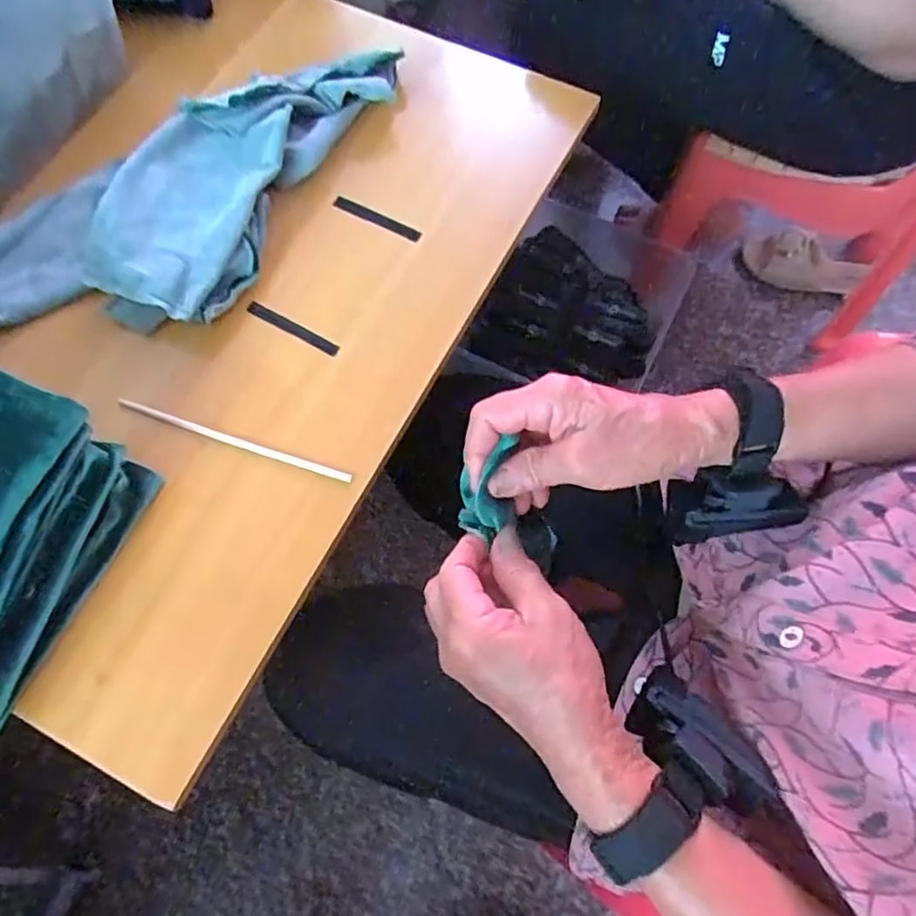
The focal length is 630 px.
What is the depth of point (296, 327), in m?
0.450
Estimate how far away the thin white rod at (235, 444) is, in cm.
42.0
